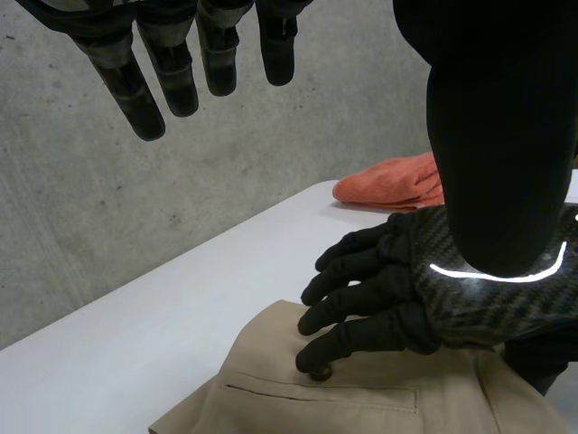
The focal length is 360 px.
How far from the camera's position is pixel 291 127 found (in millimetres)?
915

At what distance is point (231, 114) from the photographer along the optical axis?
791 millimetres

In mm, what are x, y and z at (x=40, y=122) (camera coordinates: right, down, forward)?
(-392, -153, 551)

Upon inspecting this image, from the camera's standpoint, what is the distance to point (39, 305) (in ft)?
1.85

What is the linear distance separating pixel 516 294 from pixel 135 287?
591 mm

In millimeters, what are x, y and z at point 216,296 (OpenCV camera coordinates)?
(-103, 107, 498)

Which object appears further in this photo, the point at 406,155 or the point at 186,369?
the point at 406,155

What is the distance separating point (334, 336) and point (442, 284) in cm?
7.0

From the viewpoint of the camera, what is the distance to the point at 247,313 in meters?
0.43

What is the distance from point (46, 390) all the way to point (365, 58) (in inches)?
44.31

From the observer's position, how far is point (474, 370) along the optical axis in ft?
0.72

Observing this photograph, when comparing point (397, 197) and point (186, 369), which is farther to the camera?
point (397, 197)

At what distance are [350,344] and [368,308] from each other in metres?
0.02

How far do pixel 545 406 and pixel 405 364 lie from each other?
0.08 metres

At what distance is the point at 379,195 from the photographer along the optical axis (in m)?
0.60

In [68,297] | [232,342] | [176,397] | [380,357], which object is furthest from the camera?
[68,297]

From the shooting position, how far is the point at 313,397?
0.764 feet

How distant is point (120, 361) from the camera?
0.41m

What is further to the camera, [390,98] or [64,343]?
[390,98]

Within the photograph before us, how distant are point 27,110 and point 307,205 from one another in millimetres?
530

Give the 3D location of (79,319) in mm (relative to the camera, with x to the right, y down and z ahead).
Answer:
(-330, 157, 553)

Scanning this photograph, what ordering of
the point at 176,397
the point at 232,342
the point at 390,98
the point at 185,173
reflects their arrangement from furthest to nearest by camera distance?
the point at 390,98 → the point at 185,173 → the point at 232,342 → the point at 176,397

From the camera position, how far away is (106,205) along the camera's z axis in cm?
62.3
